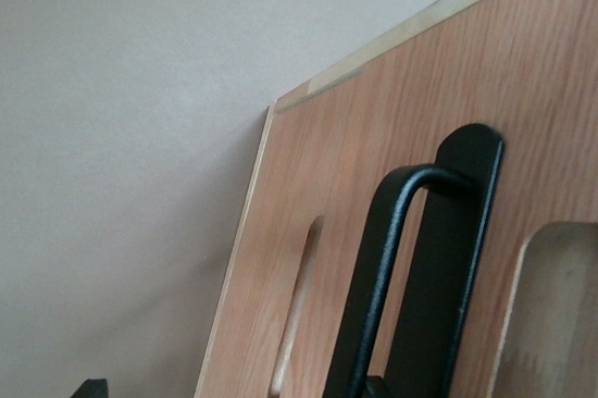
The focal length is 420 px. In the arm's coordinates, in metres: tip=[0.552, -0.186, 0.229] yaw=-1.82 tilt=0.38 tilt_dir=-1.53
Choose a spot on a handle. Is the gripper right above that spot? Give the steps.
Handle: at (459, 179)
Going straight down, the gripper lands at: (157, 276)
Error right in the picture ≈ 0.072 m
Error up in the picture ≈ 0.070 m
Picture right, in the arm's axes = (cos(yaw), sin(yaw)) = (cos(-1.82), sin(-1.82)) = (-0.247, -0.969)
Picture up, in the arm's axes = (-sin(yaw), cos(yaw)) = (0.969, -0.247)
Move = error right × picture right + error up × picture up = 0.072 × (-0.247, -0.969) + 0.070 × (0.969, -0.247) = (0.050, -0.087) m
Goal = tip + move = (0.552, -0.186) + (0.050, -0.087) = (0.602, -0.273) m
Distance to move = √(0.050² + (-0.087)²) = 0.100 m
Lined up (within 0.02 m)? 0.100 ≥ 0.02, so no
